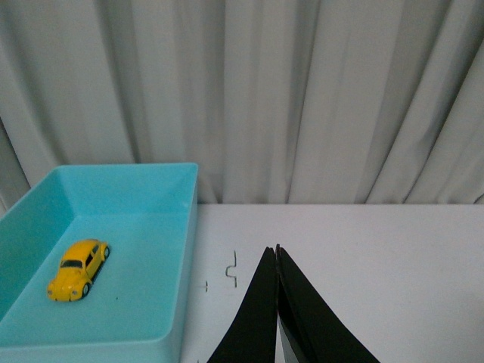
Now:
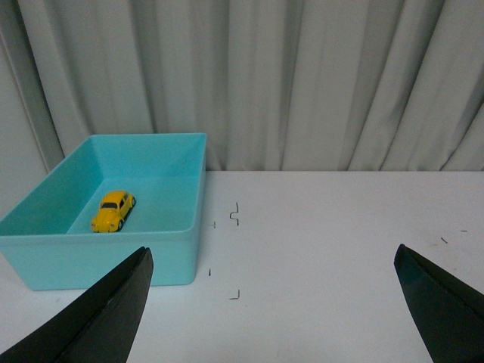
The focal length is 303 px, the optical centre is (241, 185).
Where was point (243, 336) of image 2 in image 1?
hidden
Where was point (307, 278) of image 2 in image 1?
hidden
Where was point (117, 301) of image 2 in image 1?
on the gripper
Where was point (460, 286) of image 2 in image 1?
on the gripper
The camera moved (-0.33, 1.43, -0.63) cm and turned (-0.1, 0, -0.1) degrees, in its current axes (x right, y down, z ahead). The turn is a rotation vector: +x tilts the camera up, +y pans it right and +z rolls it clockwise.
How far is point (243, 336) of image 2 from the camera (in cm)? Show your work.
In image 1: hidden, so can't triangulate
Depth by eye ≈ 34.9 cm
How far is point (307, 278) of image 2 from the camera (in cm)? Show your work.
In image 1: hidden, so can't triangulate
Depth by eye ≈ 42.4 cm
